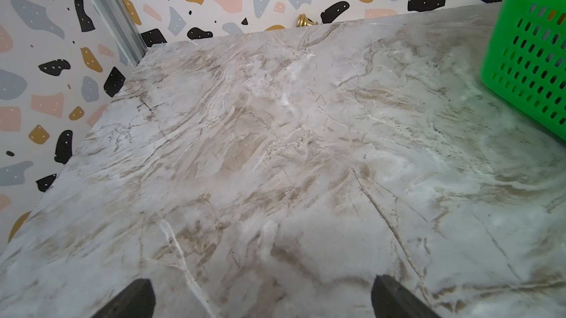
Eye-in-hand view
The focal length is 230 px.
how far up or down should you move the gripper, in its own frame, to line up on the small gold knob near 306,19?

The gripper should go 114 millimetres up.

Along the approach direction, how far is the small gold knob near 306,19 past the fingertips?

Around 386 millimetres to go.

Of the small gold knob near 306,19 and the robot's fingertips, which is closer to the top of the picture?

The small gold knob near 306,19 is closer to the top edge than the robot's fingertips.

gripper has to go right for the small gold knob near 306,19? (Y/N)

Y

